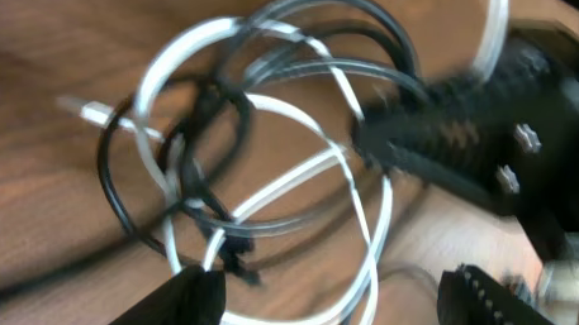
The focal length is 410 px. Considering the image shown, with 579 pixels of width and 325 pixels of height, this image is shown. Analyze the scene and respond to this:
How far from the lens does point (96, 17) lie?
31.2 cm

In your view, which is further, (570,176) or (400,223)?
(400,223)

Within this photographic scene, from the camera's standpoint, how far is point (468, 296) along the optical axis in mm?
83

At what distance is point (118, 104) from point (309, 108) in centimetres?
17.9

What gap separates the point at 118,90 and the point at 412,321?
355 mm

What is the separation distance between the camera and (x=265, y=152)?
1.216 feet

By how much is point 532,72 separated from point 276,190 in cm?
25.6

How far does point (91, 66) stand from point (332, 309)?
0.277m

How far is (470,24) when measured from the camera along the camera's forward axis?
2.249 ft

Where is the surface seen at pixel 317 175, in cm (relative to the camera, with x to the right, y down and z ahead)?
(2.8, 1.2, 39.9)

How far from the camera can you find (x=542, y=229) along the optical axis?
0.498 feet

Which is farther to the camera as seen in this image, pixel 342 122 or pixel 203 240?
pixel 342 122

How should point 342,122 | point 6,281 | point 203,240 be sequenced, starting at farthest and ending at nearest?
point 342,122
point 203,240
point 6,281

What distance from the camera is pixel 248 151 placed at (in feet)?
1.186

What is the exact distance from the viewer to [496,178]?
153 millimetres

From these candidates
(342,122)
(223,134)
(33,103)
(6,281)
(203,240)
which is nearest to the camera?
(6,281)

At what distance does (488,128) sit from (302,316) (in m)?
0.263

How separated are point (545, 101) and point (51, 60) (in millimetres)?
296

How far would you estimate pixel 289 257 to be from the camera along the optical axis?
1.181ft

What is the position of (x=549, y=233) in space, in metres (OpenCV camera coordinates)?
(0.099, 0.027, 0.149)

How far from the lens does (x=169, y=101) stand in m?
0.329

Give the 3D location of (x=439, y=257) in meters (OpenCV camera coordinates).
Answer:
(0.178, 0.113, 0.478)
